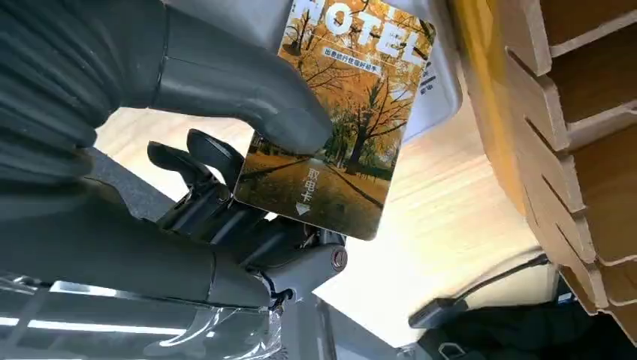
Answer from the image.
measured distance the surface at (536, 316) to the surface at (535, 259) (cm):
14.5
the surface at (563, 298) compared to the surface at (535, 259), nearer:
surface at (535, 259)
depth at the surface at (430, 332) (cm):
50.8
